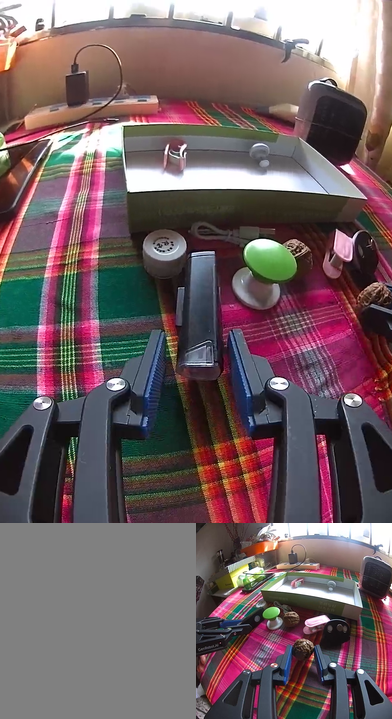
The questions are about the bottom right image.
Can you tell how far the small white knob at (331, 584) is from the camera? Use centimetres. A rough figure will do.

Depth: 25 centimetres.

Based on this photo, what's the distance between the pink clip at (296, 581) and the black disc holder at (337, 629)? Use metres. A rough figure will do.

approx 0.22 metres

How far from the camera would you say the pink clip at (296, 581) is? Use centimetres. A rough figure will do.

It's 29 centimetres away.

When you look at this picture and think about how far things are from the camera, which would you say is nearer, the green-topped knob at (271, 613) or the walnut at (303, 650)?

It's the walnut.

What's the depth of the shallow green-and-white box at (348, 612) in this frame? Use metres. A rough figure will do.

The camera is 0.16 metres from the shallow green-and-white box at (348, 612).

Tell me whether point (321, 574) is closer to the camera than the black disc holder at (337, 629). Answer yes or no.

no

